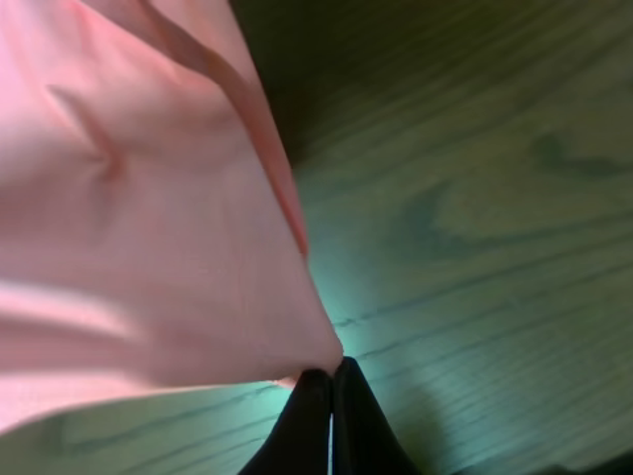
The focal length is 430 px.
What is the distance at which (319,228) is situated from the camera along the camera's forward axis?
0.21 metres

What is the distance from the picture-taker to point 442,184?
0.21 m

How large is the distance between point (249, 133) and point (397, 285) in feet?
0.35

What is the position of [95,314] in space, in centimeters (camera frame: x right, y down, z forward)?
(-10.6, 3.7, 20.9)

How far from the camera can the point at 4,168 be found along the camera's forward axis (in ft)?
0.66

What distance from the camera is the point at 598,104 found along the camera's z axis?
20.0 cm

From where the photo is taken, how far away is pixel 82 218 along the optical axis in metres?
0.20

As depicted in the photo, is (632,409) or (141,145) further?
(632,409)

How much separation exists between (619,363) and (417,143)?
6.70 inches

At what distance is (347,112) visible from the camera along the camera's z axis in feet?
0.66

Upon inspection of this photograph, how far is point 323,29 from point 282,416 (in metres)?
0.18

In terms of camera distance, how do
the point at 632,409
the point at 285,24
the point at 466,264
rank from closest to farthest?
1. the point at 285,24
2. the point at 466,264
3. the point at 632,409

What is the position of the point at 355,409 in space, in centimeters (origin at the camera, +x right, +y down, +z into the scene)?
(0.6, 2.8, 6.9)

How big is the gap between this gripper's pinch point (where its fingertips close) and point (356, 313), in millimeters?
133

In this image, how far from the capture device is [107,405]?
24.0cm

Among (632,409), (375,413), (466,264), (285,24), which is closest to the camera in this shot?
(375,413)

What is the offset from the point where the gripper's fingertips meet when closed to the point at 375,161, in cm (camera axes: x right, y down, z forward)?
(2.6, -7.1, 11.3)

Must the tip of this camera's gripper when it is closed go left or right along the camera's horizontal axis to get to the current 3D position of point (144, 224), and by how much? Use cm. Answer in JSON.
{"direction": "left", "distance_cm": 8.4}

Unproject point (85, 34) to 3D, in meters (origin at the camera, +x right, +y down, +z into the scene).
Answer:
(-0.100, -0.088, 0.187)

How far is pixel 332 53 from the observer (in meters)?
0.20

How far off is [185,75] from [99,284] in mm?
106

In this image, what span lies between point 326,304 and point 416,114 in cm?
10.5

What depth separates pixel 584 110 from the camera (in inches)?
7.91

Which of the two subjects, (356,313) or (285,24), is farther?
(356,313)

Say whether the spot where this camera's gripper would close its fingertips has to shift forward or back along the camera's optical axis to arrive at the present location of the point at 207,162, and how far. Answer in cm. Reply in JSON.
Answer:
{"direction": "forward", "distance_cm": 10.2}

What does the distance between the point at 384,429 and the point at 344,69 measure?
0.17 meters
